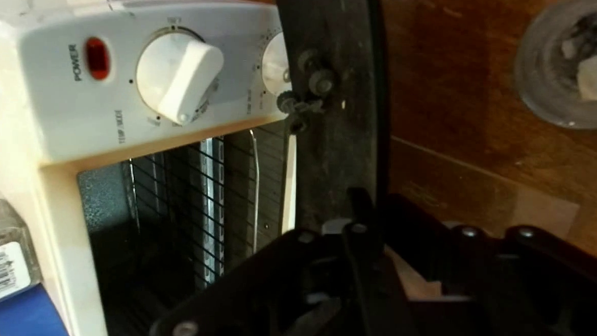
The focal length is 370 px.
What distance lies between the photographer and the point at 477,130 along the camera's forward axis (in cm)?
22.9

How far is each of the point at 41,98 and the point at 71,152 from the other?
2.6 centimetres

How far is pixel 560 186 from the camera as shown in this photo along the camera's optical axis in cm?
20.6

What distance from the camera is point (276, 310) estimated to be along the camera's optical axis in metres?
0.103

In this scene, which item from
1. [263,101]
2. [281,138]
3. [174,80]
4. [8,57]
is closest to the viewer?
[8,57]

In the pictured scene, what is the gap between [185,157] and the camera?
39.8 cm

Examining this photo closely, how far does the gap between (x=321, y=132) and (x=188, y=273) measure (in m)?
0.371

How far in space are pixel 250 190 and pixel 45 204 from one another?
7.75 inches

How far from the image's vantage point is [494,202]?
234 millimetres

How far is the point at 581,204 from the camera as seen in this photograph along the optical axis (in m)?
0.202

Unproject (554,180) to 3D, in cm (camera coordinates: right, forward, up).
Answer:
(14.4, 20.8, -0.7)

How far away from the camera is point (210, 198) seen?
0.397 metres

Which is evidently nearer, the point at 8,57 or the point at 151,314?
the point at 8,57

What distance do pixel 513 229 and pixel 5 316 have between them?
0.829 feet

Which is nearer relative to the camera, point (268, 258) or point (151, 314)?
point (268, 258)

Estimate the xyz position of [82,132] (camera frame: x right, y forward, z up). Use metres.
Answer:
(-0.094, 0.166, 0.015)

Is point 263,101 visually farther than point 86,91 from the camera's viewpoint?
Yes

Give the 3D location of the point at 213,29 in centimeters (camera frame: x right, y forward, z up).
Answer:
(-4.4, 19.8, 7.2)

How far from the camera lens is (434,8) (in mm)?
228

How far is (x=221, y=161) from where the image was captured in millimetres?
373

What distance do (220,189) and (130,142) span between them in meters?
0.203

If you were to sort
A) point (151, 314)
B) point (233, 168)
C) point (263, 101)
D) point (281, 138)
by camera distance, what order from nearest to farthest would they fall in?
point (263, 101) < point (281, 138) < point (233, 168) < point (151, 314)

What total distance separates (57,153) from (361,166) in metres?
0.130
